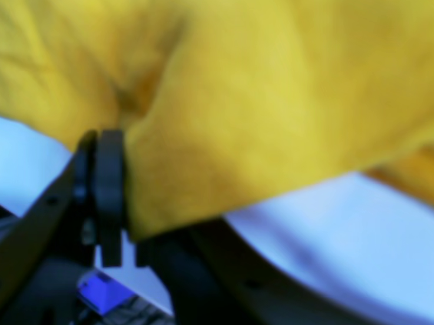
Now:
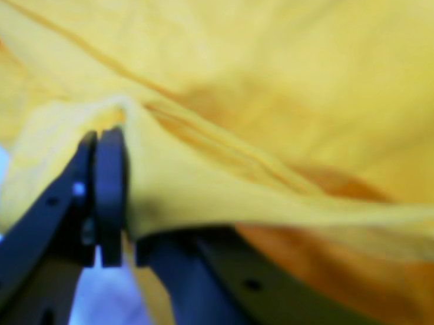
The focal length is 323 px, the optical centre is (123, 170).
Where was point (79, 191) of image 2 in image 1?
on the gripper
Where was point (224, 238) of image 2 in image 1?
on the gripper
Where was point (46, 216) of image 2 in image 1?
on the gripper
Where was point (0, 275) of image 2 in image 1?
on the gripper
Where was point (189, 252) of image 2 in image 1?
on the gripper
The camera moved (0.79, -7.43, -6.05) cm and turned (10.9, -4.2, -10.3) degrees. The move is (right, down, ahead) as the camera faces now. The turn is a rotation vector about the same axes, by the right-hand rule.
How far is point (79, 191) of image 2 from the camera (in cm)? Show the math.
Match in image 1: it moves with the camera, so can't triangulate
Depth by eye: about 8.8 cm
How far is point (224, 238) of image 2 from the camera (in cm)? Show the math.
Match in image 1: it moves with the camera, so can't triangulate
Depth by eye: about 7.2 cm
